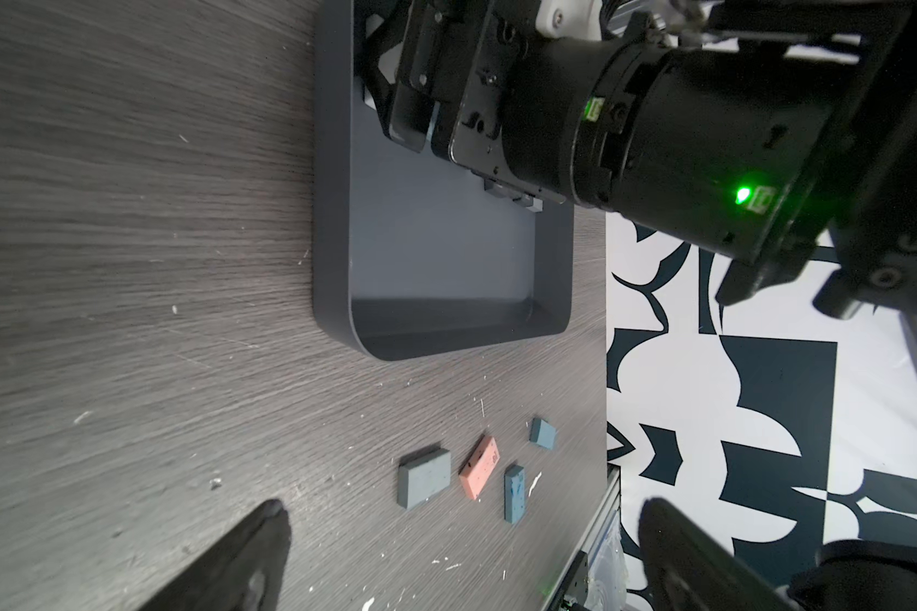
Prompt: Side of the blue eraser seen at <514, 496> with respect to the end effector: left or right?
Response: Right.

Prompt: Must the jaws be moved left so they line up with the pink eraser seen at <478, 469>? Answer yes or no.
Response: No.

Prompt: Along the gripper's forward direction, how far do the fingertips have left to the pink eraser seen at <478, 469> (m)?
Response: 0.16m.

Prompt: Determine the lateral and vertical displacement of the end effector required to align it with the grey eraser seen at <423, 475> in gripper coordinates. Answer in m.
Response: 0.02m to the left / 0.12m down.

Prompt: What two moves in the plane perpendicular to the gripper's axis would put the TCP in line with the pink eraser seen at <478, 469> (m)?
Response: 0.02m to the right / 0.16m down.

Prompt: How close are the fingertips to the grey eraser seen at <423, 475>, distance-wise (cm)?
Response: 17cm.

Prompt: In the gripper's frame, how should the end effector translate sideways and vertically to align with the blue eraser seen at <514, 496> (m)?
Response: 0.06m to the right / 0.23m down.

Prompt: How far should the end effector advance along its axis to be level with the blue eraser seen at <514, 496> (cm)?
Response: 19cm.

